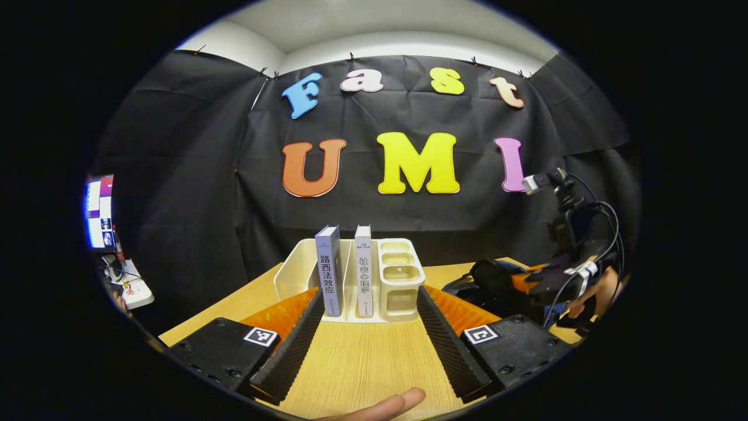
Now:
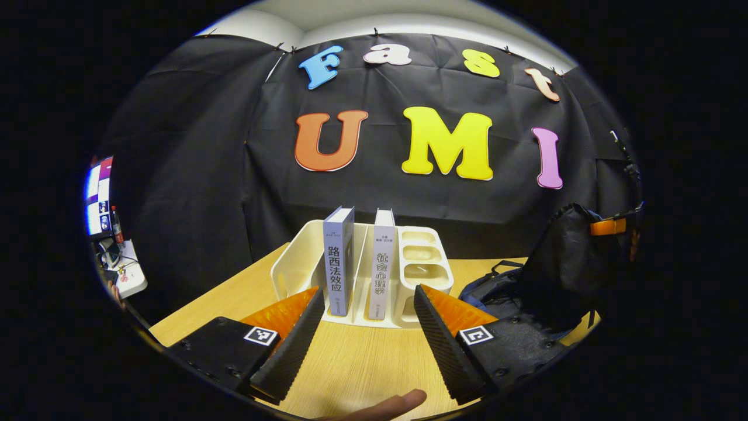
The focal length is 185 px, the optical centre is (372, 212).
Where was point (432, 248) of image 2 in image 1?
[406, 254]
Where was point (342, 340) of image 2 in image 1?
[338, 338]
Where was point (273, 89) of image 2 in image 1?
[259, 118]
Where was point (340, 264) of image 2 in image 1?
[331, 270]
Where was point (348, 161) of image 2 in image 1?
[331, 186]
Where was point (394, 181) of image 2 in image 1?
[372, 201]
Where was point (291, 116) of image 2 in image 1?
[277, 145]
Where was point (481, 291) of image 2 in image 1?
[458, 288]
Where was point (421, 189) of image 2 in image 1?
[396, 206]
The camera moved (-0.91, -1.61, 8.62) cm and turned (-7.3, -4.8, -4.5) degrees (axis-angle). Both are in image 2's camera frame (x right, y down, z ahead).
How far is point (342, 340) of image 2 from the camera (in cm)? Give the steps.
Match in image 1: (338, 338)
Lens distortion: too large to triangulate
Depth ≈ 24.6 cm
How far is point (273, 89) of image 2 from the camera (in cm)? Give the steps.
Match in image 1: (259, 118)
Lens distortion: too large to triangulate
Depth ≈ 62.3 cm
